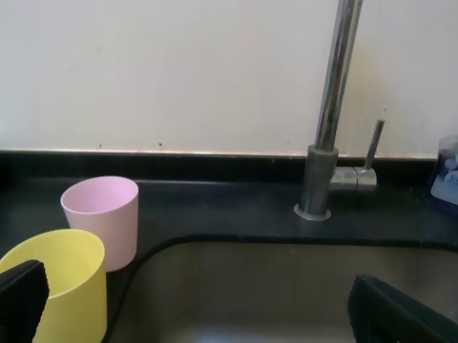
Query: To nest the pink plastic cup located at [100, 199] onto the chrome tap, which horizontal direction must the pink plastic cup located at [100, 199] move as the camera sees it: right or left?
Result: right
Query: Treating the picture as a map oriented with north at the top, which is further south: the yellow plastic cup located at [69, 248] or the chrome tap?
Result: the yellow plastic cup
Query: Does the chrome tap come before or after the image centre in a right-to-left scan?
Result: before
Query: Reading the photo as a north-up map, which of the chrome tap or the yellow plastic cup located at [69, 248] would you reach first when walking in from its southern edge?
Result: the yellow plastic cup
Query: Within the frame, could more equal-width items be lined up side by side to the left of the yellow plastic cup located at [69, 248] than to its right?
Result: no
